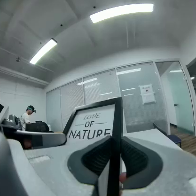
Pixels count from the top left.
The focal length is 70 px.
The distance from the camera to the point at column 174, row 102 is 164 cm.
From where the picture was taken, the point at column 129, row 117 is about 154 cm away.
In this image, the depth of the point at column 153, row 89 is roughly 137 cm.
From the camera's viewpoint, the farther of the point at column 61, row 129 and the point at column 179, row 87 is the point at column 61, row 129.
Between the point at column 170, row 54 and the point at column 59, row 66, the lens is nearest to the point at column 170, row 54.
